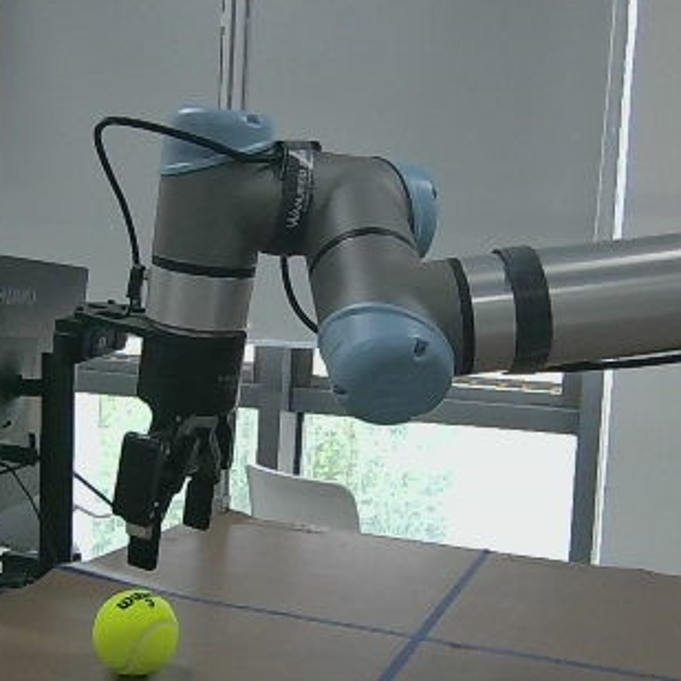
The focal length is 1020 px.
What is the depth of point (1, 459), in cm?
120.9
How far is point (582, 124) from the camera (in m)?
2.337
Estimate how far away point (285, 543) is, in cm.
128.1
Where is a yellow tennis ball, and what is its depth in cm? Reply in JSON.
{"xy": [137, 622], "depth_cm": 79.9}
